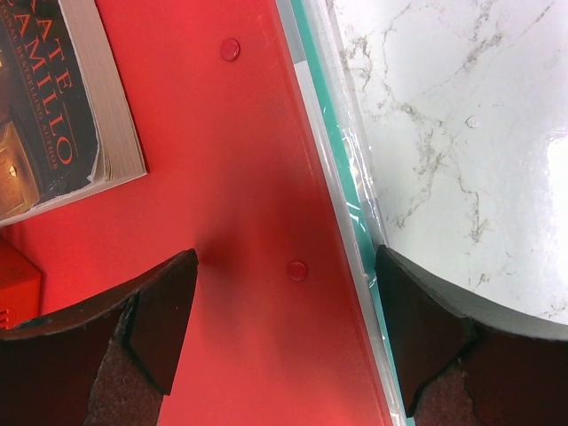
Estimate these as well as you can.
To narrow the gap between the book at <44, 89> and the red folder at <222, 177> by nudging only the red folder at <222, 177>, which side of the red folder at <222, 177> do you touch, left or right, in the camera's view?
right
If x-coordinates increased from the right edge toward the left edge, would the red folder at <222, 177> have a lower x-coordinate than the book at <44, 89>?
yes
